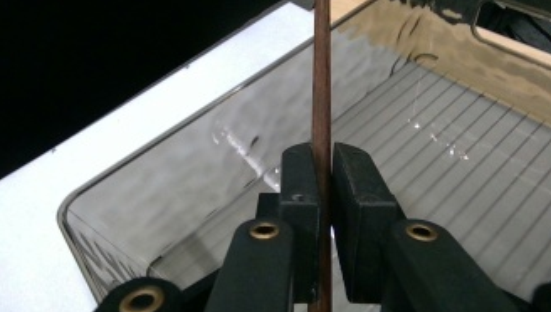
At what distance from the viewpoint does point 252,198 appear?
228mm

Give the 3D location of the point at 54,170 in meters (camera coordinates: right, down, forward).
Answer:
(-0.163, 0.010, 0.273)

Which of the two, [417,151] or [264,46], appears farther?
[264,46]

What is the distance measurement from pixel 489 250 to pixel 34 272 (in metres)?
0.260

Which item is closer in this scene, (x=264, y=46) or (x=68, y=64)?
(x=264, y=46)

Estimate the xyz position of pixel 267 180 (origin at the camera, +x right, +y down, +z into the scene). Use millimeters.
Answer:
(-5, 16, 236)

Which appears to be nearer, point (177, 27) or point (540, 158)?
point (540, 158)

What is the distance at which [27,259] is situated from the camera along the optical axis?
232mm

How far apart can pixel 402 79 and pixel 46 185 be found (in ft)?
0.889

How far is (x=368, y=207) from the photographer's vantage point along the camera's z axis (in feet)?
0.225

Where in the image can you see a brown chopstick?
(321, 46)

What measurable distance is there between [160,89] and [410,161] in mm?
210

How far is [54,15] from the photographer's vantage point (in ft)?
1.396

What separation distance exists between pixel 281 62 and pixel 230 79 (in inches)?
4.66

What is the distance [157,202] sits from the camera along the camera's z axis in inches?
7.55

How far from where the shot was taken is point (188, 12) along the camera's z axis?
21.13 inches

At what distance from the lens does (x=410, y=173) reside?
221mm

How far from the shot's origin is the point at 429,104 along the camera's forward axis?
0.251m
